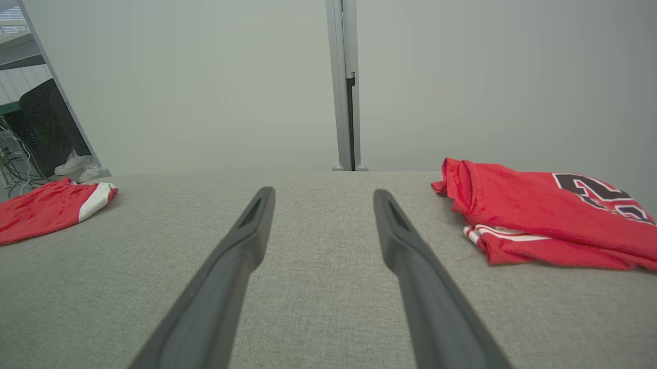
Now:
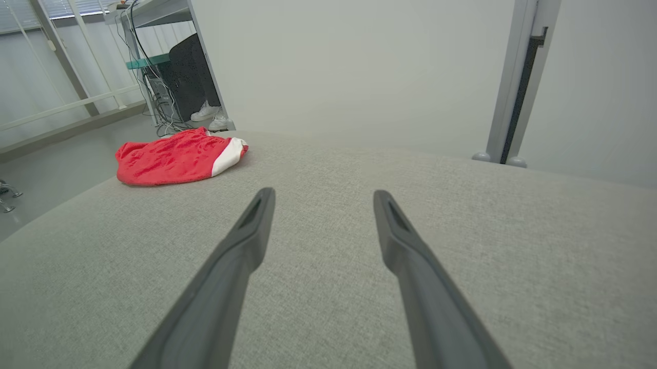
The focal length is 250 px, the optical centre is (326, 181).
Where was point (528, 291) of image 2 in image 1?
[314, 242]
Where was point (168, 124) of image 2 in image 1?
[24, 183]
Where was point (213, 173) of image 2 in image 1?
[80, 218]
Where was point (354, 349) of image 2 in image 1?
hidden
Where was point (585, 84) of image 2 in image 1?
[387, 109]
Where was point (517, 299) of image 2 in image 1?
[306, 248]
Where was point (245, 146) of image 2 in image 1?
[114, 189]
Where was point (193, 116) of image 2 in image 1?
[57, 169]
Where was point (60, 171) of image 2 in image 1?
out of view
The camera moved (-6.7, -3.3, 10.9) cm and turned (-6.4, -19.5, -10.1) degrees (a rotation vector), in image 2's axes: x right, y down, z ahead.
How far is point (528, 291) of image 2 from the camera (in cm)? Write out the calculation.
Match in image 1: (314, 242)
Lens distortion: too large to triangulate
Depth ≈ 16.5 cm
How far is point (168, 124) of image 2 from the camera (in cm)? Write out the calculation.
Match in image 1: (24, 183)
Lens distortion: too large to triangulate
Depth ≈ 194.8 cm
